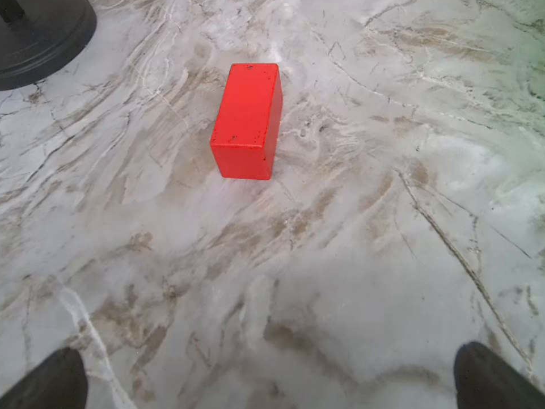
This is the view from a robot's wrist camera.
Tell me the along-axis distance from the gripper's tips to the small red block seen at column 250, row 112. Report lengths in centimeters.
About 12 cm
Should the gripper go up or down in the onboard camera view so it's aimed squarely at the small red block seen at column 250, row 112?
Up
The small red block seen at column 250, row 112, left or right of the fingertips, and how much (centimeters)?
1 cm to the left
